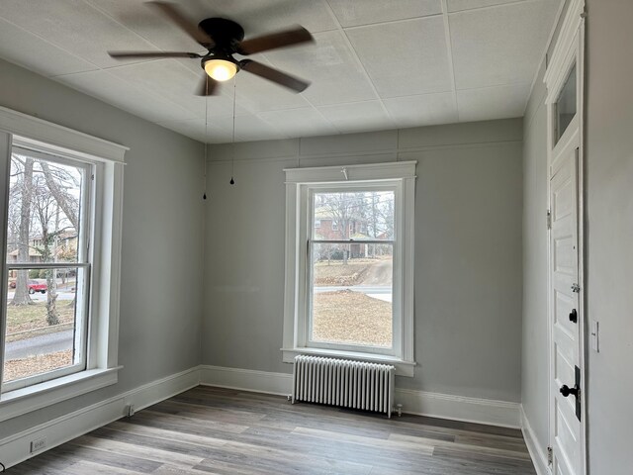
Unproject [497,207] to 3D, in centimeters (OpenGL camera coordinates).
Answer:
(163, 27, -393)

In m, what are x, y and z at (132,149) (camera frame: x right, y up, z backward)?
(-1.67, 0.79, -3.94)

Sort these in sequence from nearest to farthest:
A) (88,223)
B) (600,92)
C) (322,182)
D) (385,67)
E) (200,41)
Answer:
(600,92) → (200,41) → (385,67) → (88,223) → (322,182)

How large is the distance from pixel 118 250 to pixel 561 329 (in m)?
3.38

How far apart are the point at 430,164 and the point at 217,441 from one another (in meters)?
3.06

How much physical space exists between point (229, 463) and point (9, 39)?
3.06 metres

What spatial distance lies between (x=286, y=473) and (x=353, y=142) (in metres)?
3.04

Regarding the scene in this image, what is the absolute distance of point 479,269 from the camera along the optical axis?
3.96 meters

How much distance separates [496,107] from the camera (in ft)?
11.9

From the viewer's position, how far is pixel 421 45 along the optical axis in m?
2.58

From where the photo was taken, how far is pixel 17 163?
3070 millimetres

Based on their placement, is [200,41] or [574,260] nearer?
[574,260]

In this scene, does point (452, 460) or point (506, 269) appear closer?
point (452, 460)

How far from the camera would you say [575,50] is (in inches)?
75.7

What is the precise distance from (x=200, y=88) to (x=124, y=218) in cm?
141

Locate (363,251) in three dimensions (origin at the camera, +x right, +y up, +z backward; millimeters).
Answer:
(485, -148, -4484)

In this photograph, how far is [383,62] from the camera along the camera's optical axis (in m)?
2.81

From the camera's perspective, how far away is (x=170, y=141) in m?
4.43

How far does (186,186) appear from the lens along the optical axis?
4.68 meters

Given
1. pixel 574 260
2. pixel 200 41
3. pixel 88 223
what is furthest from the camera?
pixel 88 223

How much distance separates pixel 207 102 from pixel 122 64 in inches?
31.7

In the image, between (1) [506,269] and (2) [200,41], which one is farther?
(1) [506,269]

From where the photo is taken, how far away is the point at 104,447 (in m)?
3.26
